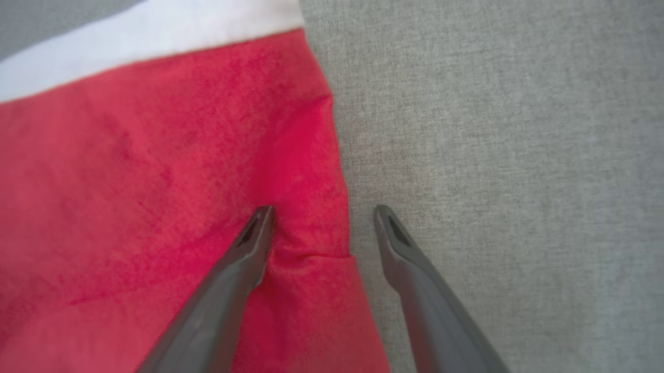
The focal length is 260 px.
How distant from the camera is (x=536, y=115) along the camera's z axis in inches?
3.69

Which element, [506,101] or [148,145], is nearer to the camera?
[506,101]

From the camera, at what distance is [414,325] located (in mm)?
67

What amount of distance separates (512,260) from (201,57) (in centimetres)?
15.8

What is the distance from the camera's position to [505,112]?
0.10m

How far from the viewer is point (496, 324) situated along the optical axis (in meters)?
0.09

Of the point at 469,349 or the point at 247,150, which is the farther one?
the point at 247,150

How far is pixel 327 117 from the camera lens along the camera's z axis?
10.3 cm

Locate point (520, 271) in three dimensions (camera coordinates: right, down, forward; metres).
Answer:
(0.071, 0.033, 0.093)

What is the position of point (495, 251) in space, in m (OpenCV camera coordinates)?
(0.062, 0.025, 0.094)

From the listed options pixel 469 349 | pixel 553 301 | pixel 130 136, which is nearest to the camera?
pixel 469 349

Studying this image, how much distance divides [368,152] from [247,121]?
5.4 cm

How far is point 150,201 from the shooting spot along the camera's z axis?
117 mm

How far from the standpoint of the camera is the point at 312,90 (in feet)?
0.35

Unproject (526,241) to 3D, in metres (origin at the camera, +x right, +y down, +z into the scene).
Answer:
(0.073, 0.021, 0.093)

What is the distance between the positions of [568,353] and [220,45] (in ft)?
0.63

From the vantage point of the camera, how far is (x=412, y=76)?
0.10 meters

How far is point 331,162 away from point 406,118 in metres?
0.04

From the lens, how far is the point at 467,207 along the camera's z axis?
9.6 cm

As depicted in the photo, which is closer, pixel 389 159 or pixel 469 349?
pixel 469 349

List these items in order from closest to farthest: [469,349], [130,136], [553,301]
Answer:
[469,349] < [553,301] < [130,136]

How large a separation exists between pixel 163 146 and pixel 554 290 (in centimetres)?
17.4

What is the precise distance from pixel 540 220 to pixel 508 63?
6.2cm
